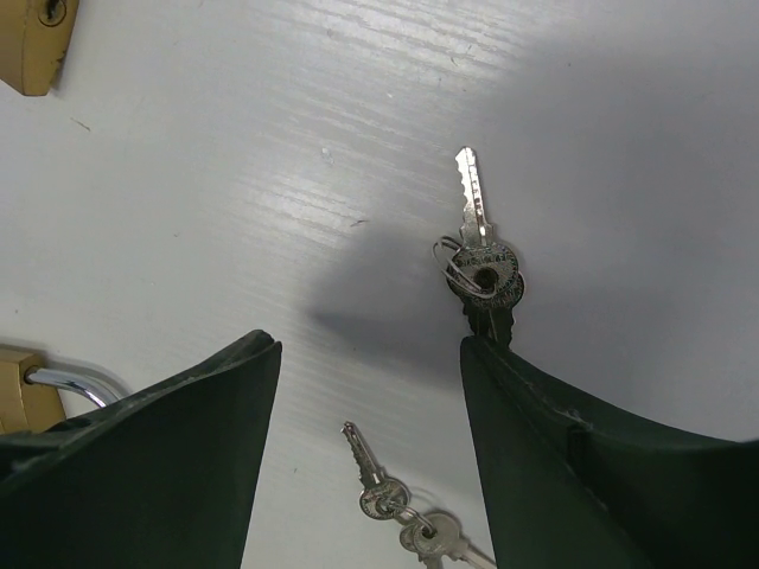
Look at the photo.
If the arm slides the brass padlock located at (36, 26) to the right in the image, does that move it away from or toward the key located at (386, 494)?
toward
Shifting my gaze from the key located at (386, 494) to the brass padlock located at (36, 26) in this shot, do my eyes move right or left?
left
